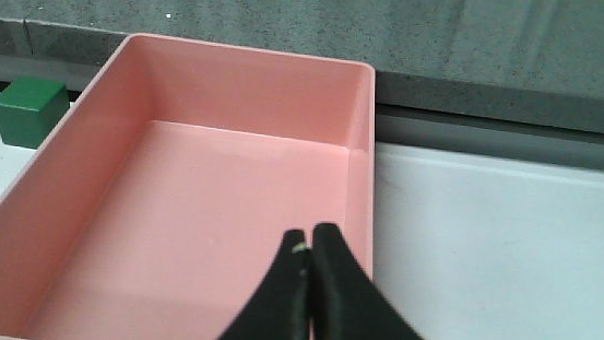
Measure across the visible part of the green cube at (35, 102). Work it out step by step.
True size ~ 7.2 cm
Endpoints: (1, 137), (56, 82)
Size in the image = sqrt((56 - 1)**2 + (137 - 82)**2) = 78 px
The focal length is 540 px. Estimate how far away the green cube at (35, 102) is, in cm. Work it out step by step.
Depth = focal length * true size / size in the image = 540 * 7.2 / 78 = 49.8 cm
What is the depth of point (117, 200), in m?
0.47
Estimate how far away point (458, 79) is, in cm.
53.0
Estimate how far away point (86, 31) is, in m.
0.53
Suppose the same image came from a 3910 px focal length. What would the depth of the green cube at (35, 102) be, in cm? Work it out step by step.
Depth = focal length * true size / size in the image = 3910 * 7.2 / 78 = 360.9 cm
